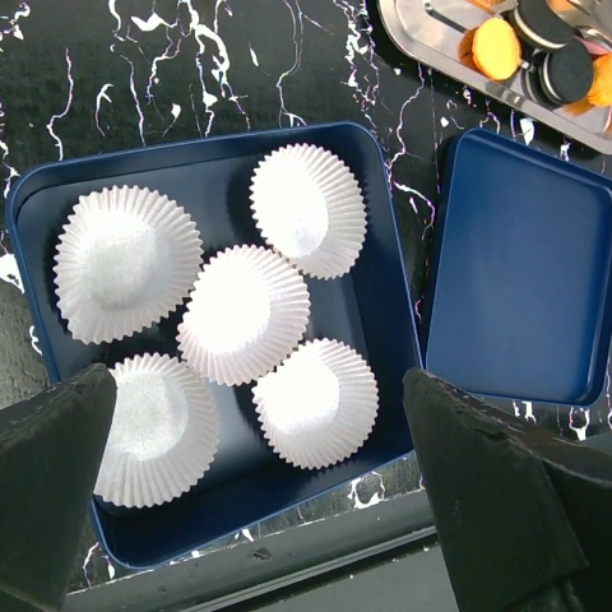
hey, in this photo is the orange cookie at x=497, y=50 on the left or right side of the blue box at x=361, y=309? right
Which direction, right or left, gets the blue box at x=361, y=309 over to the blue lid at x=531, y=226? right
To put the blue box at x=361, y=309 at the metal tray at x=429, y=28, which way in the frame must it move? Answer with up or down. up
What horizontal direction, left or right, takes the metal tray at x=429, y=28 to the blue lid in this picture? right
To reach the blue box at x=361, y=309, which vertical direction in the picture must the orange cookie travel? down
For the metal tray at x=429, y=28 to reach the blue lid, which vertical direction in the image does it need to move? down
